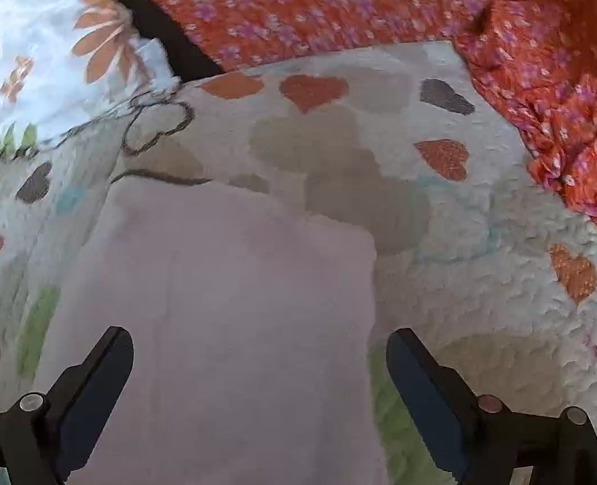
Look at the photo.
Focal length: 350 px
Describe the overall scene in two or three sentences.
A pale pink piece of cloth lies flat on a light bedspread printed with hearts. White fabric with a flower print is at the top left, and red floral fabric runs along the top and right. Two dark gripper fingers reach in from the bottom of the view.
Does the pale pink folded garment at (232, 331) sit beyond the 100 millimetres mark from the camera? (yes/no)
yes
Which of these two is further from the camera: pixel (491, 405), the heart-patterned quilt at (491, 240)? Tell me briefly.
The heart-patterned quilt at (491, 240) is further.
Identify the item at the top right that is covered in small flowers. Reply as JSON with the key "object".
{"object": "red floral fabric"}
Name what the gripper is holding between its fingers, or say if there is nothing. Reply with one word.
Nothing
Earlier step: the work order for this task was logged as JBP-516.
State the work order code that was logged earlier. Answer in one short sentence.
The work order code was JBP-516.
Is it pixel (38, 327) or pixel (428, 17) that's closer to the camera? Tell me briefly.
Pixel (38, 327), it seems.
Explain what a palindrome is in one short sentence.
A palindrome is a word or phrase that reads the same forwards and backwards.
